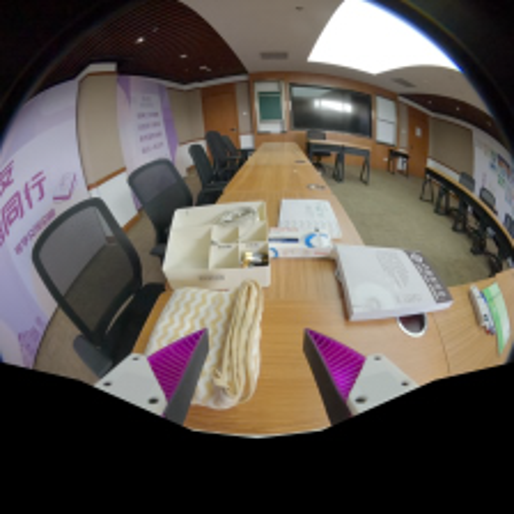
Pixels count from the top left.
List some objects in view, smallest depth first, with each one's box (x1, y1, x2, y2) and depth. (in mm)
- yellow striped cloth: [145, 280, 264, 408]; 177 mm
- white thick book: [335, 246, 452, 321]; 346 mm
- white cable: [213, 207, 259, 225]; 436 mm
- white storage box: [163, 202, 271, 289]; 454 mm
- white paper: [278, 200, 342, 239]; 628 mm
- black office chair: [128, 158, 193, 262]; 1084 mm
- black office chair: [188, 145, 227, 204]; 1354 mm
- black office chair: [207, 131, 239, 181]; 2181 mm
- black office chair: [307, 128, 330, 172]; 3817 mm
- large black television: [289, 85, 372, 138]; 3856 mm
- wooden door: [202, 83, 241, 147]; 4040 mm

